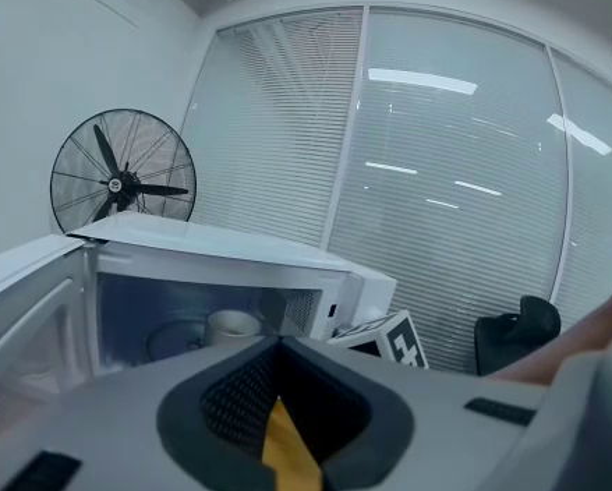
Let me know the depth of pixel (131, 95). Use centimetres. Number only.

86.2

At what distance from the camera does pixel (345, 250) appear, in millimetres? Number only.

897

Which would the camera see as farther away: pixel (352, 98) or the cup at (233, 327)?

pixel (352, 98)

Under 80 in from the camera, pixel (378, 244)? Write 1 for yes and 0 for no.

1

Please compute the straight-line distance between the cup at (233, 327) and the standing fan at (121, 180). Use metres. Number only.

0.963

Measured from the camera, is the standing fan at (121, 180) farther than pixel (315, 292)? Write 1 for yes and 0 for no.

1

